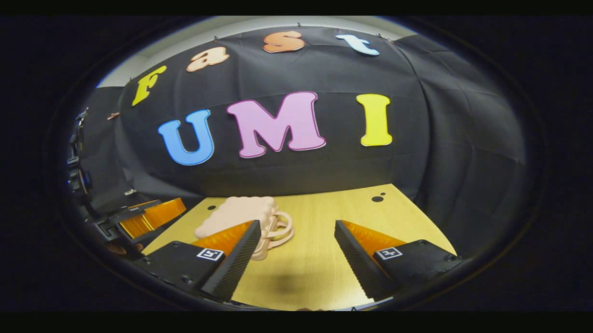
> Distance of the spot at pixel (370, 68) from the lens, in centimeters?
48.8
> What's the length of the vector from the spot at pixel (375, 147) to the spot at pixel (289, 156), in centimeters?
38.5
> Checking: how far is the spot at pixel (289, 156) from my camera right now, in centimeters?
64.2
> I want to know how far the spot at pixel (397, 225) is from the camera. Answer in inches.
16.6
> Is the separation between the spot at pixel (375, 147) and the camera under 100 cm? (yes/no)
Yes
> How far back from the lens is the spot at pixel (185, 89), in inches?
20.4
